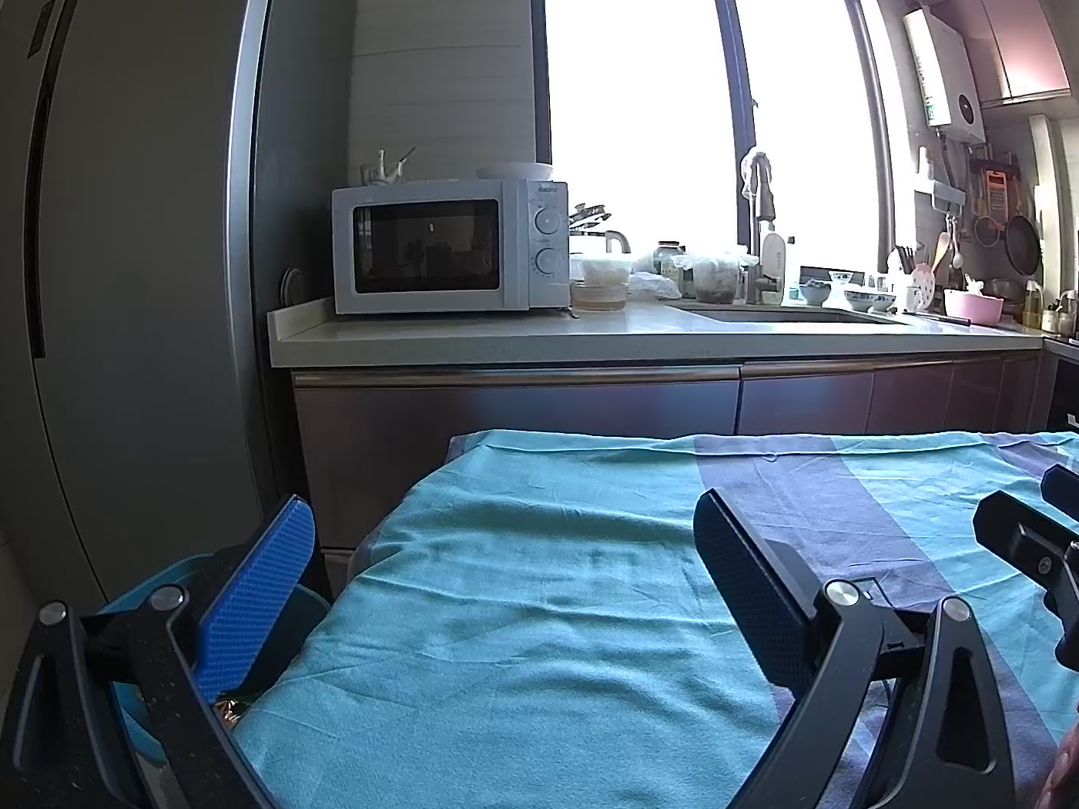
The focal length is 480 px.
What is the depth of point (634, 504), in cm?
36.6
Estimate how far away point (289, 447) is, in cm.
72.9
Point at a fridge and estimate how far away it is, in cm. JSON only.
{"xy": [157, 140], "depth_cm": 50.7}
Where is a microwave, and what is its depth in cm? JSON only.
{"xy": [430, 245], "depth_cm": 85.0}
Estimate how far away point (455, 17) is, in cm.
106.4
